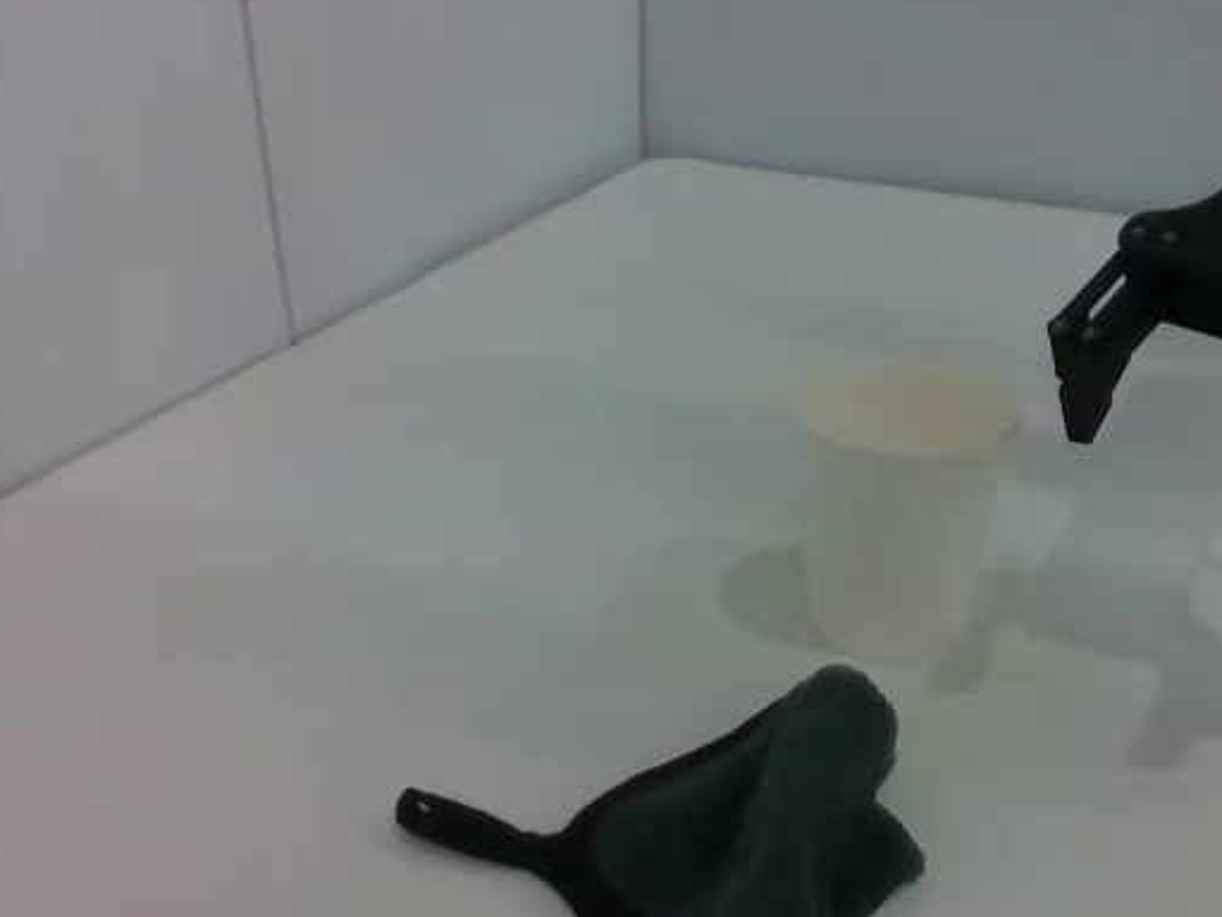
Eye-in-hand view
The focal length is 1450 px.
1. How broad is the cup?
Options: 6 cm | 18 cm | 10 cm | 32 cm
6 cm
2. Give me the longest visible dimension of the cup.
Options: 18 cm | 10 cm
10 cm
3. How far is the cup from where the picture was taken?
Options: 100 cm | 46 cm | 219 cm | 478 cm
46 cm
